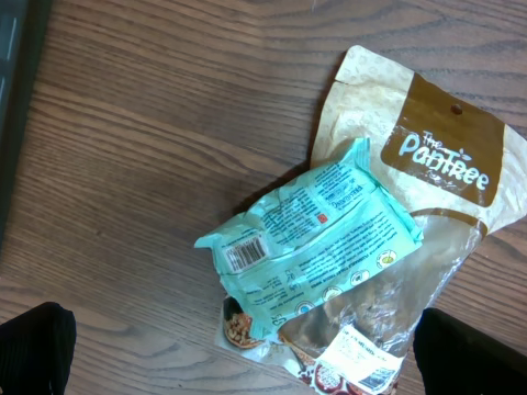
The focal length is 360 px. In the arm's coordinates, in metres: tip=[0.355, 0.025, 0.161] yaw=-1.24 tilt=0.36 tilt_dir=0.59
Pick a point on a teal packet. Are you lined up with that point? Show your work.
Teal packet: at (328, 229)
Going straight down, the gripper lands at: (258, 229)
Error right in the picture: about 0.042 m
Error up in the picture: about 0.002 m
Picture right, in the arm's axes = (cos(yaw), sin(yaw)) = (cos(-1.24), sin(-1.24)) = (0.325, -0.946)
Picture up, in the arm's axes = (-sin(yaw), cos(yaw)) = (0.946, 0.325)
Move = error right * picture right + error up * picture up = 0.042 * (0.325, -0.946) + 0.002 * (0.946, 0.325) = (0.016, -0.039) m
New position = tip + move = (0.355, 0.025) + (0.016, -0.039) = (0.371, -0.014) m
Length of the move = sqrt(0.016^2 + (-0.039)^2) = 0.042 m
Lined up (within 0.02 m)? 0.042 >= 0.02, so no
